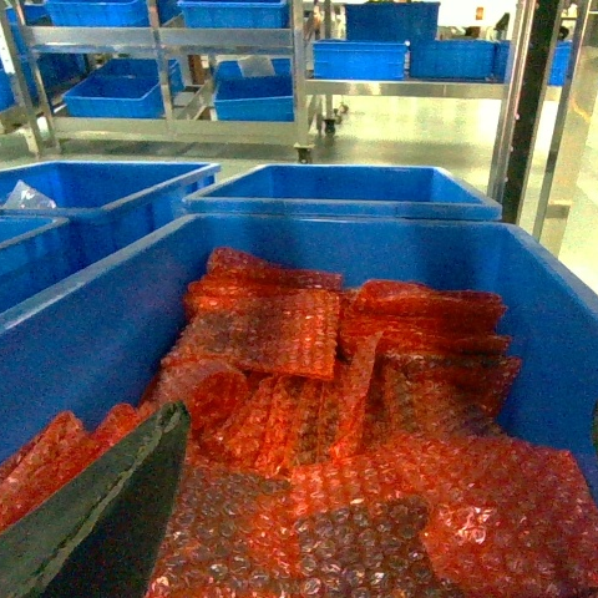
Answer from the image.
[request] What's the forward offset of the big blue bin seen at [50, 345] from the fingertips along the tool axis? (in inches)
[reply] 6.4
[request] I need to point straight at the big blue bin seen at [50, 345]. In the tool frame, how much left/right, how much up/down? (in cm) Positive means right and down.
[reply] [-18.3, 9.5]
